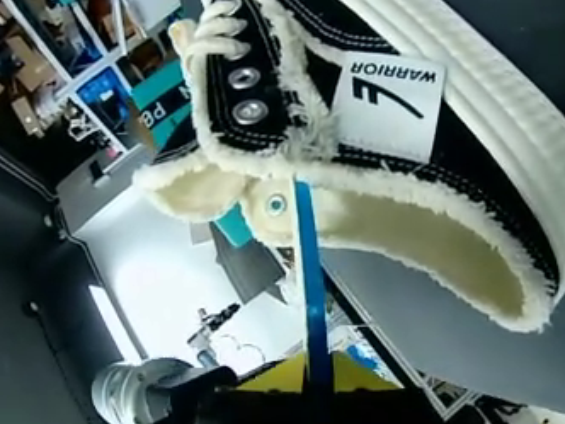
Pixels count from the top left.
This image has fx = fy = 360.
Question: What's the 3D distance the point at <378, 346> to the point at <472, 186>?
Answer: 1343 millimeters

Question: If I'm looking through this camera, how far away is the point at <479, 382>?
Answer: 339 millimeters

Question: Work out how far the point at <104, 351> is from the camera's viewpoint.
Answer: 2668 millimeters

Question: Checking: how far is the point at <228, 94> from my camera right now?
Answer: 124 millimeters

